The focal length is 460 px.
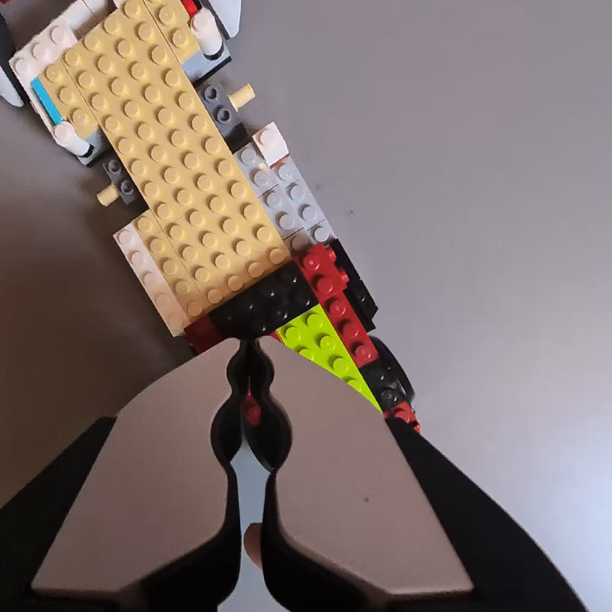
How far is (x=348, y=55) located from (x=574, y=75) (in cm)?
7.1

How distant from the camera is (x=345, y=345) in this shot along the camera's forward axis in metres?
0.15

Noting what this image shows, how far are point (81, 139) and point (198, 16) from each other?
2.08 inches

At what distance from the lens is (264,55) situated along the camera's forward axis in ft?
0.56

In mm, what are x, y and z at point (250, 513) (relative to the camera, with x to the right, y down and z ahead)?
(-22, 84, 171)

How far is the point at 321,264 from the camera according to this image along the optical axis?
14.7 centimetres

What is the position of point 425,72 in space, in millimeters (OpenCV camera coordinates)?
(38, -74, 170)

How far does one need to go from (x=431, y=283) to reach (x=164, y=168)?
0.10m

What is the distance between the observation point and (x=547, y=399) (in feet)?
0.55

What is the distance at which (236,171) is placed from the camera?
0.15 meters

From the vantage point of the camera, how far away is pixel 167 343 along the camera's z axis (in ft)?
0.57

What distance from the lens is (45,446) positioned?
174 mm

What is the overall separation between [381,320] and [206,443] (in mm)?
99

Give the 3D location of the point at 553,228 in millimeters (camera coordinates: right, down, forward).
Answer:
(80, -24, 168)

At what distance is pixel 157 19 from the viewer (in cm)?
15.5

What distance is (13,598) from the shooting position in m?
0.05

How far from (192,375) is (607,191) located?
147 mm
